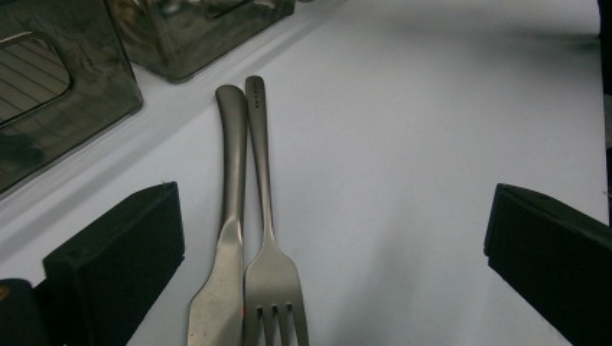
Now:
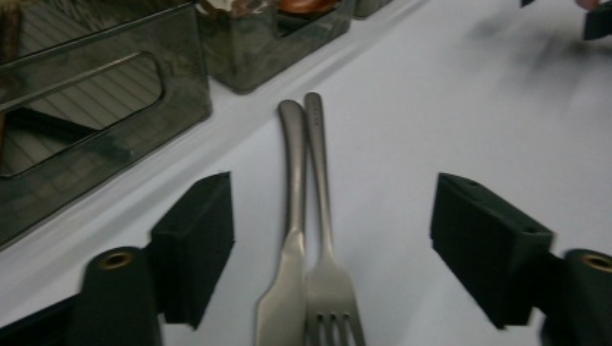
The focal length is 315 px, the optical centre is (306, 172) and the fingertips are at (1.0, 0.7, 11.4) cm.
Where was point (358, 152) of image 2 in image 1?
[303, 132]
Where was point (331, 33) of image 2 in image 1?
[274, 15]
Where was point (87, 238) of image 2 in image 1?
out of view
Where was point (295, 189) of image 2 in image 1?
[233, 175]
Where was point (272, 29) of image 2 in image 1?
[202, 10]
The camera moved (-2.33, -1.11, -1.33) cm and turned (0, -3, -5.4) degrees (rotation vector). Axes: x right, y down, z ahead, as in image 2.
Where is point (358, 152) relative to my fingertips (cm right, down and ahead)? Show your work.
Same point in image 1: (303, 132)
Lens distortion: small
Corrected for the turn = (303, 132) rotated by (0, 3, 5.4) degrees = (323, 133)
Parallax in x = 323 - 358 = -35 px
Pixels from centre = 323 - 306 = 17 px
Depth = (focal length × move right - pixels from centre × move ahead) / parallax = (315 × (-2.33) - 17 × (-1.33)) / (-35) = (-733.95 - (-22.61)) / (-35) = -711.34 / (-35) = 20.3 cm
Right of the camera = (x - centre x) × depth / focal length = (358 - 306) × 20.3 / 315 = 3.4 cm
Down from the camera = (y - centre y) × depth / focal length = (152 - 172) × 20.3 / 315 = -1.3 cm
From the fingertips = (right, down, depth) - fingertips = (3.4, -1.3, 20.3) - (1.0, 0.7, 11.4) = (2.4, -2.0, 8.9) cm
Between the fingers? no
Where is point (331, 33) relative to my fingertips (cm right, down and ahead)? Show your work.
Same point in image 1: (274, 15)
Lens distortion: small
Corrected for the turn = (274, 15) rotated by (0, 3, 5.4) degrees = (305, 14)
Parallax in x = 305 - 331 = -26 px
Pixels from centre = 305 - 306 = -1 px
Depth = (focal length × move right - pixels from centre × move ahead) / parallax = (315 × (-2.33) - (-1) × (-1.33)) / (-26) = (-733.95 - 1.33) / (-26) = -735.28 / (-26) = 28.3 cm
Right of the camera = (x - centre x) × depth / focal length = (331 - 306) × 28.3 / 315 = 2.2 cm
Down from the camera = (y - centre y) × depth / focal length = (33 - 172) × 28.3 / 315 = -12.5 cm
From the fingertips = (right, down, depth) - fingertips = (2.2, -12.5, 28.3) - (1.0, 0.7, 11.4) = (1.2, -13.2, 16.9) cm
Between the fingers? no
